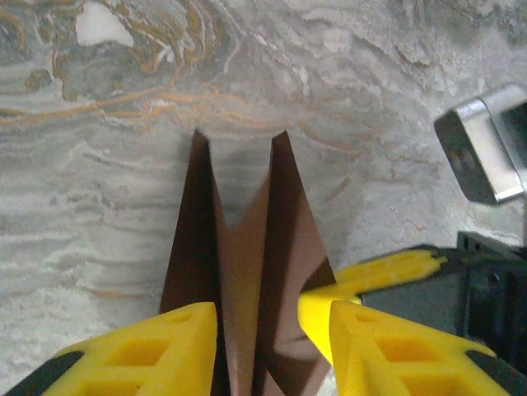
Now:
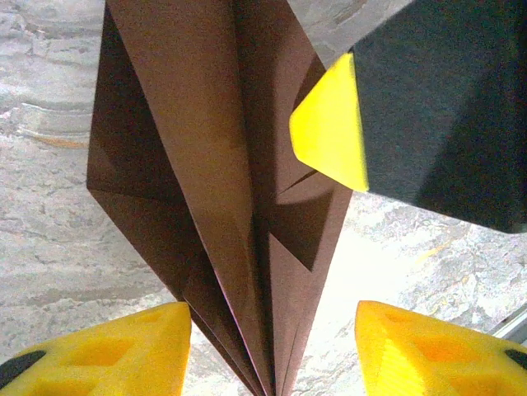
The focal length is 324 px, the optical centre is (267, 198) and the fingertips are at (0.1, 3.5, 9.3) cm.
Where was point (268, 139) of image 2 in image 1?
[274, 306]
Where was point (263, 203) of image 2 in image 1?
[265, 346]
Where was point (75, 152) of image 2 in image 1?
[119, 301]
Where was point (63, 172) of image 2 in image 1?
[106, 319]
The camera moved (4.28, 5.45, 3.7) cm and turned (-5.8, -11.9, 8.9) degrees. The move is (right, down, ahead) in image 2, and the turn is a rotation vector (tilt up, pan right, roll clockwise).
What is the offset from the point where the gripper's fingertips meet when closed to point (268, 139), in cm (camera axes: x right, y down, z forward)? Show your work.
Same point in image 1: (274, 306)
Lens distortion: small
With the camera's turn undone = (274, 306) rotated by (5.8, 11.9, -8.9) degrees = (356, 266)
Parallax in y = 266 − 139 = 127 px
Pixels from centre = 266 − 198 = 68 px
Depth = (focal length × move down − pixels from centre × move ahead) ÷ parallax = (324 × 5.45 − 68 × 3.7) ÷ 127 = (1765.8 − 251.6) ÷ 127 = 1514.2 ÷ 127 = 11.9 cm
Right of the camera = (x − centre x) × depth ÷ focal length = (268 − 267) × 11.9 ÷ 324 = 0.0 cm
Down from the camera = (y − centre y) × depth ÷ focal length = (139 − 198) × 11.9 ÷ 324 = -2.2 cm
Offset = (right, down, depth) − fingertips = (0.0, -2.2, 11.9) − (0.1, 3.5, 9.3) = (-0.1, -5.7, 2.6) cm
Would closing now pinch that exact spot? no
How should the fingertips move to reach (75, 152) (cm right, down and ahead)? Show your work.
Same point in image 1: (119, 301)
Lens distortion: small
With the camera's turn undone = (119, 301) rotated by (5.8, 11.9, -8.9) degrees = (210, 275)
Parallax in x = 210 − 75 = 135 px
Pixels from centre = 210 − 267 = -57 px
Depth = (focal length × move right − pixels from centre × move ahead) ÷ parallax = (324 × 4.28 − (-57) × 3.7) ÷ 135 = (1386.72 − (-210.9)) ÷ 135 = 1597.62 ÷ 135 = 11.8 cm
Right of the camera = (x − centre x) × depth ÷ focal length = (75 − 267) × 11.8 ÷ 324 = -7.0 cm
Down from the camera = (y − centre y) × depth ÷ focal length = (152 − 198) × 11.8 ÷ 324 = -1.7 cm
Offset = (right, down, depth) − fingertips = (-7.0, -1.7, 11.8) − (0.1, 3.5, 9.3) = (-7.1, -5.2, 2.5) cm
Would closing now pinch that exact spot? no
